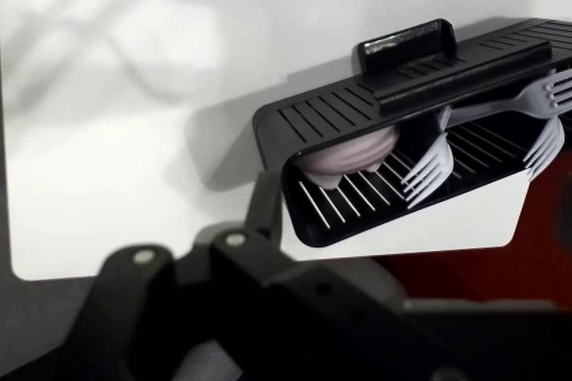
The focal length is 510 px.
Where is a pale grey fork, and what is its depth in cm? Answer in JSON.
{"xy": [563, 91], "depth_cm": 31.5}
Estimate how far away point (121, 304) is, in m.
0.09
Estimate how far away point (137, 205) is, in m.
0.38
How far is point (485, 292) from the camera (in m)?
0.74
